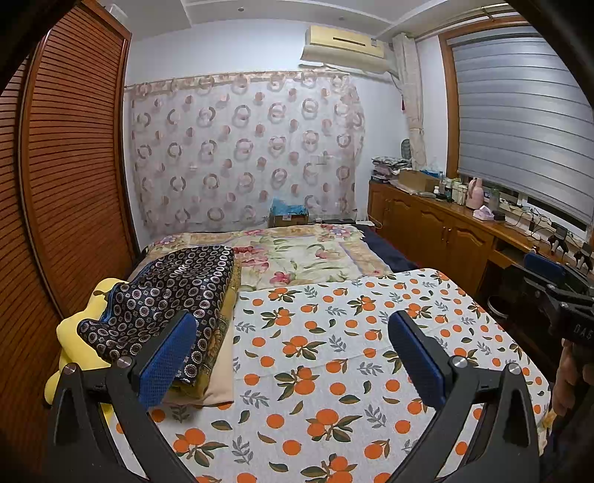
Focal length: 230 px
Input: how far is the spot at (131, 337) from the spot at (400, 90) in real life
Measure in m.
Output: 2.63 m
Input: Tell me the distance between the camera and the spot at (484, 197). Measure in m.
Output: 1.17 m
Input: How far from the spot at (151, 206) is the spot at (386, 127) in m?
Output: 2.40 m
